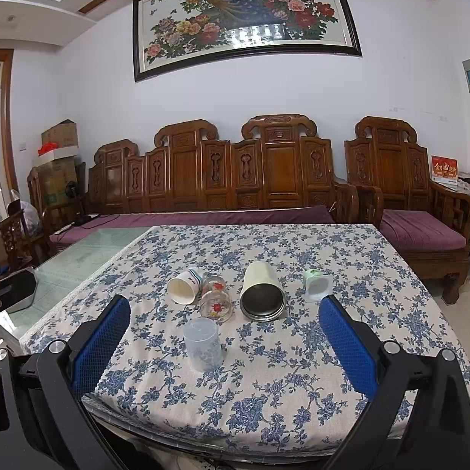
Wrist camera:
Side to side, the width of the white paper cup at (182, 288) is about 9 centimeters.
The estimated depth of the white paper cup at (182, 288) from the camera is 51 centimeters.
